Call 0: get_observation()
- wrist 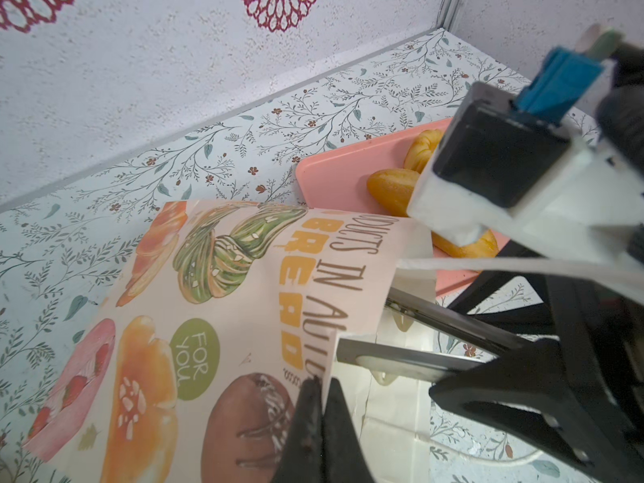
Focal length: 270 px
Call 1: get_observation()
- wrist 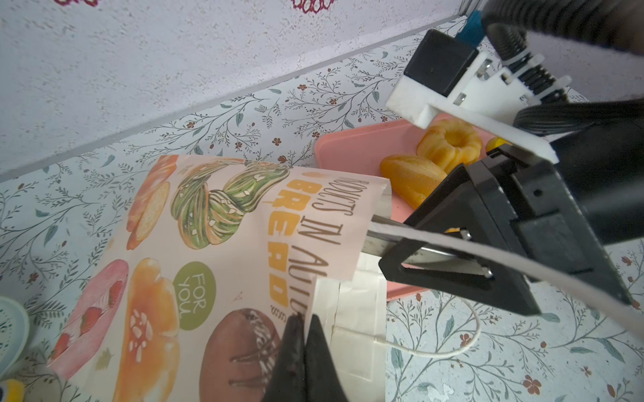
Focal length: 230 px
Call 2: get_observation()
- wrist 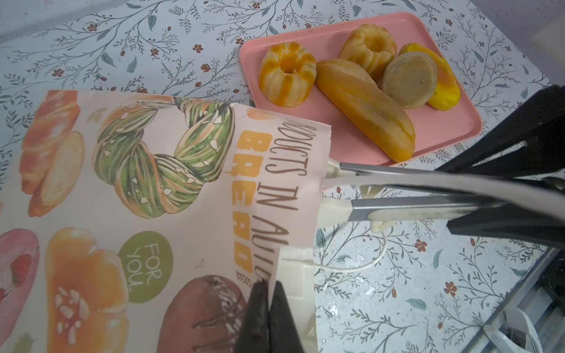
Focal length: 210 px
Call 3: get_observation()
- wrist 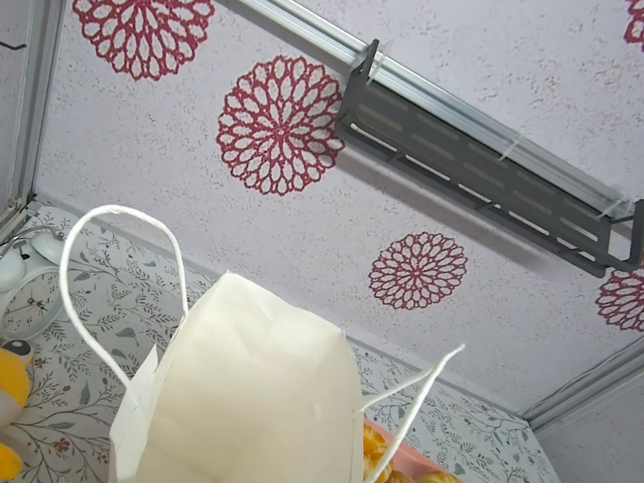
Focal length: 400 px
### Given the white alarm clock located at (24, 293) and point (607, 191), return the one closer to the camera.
The white alarm clock located at (24, 293).

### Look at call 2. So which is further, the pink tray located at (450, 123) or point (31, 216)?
The pink tray located at (450, 123).

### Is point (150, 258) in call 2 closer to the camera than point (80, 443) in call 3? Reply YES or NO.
YES.

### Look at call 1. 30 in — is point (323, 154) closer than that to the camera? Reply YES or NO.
YES.

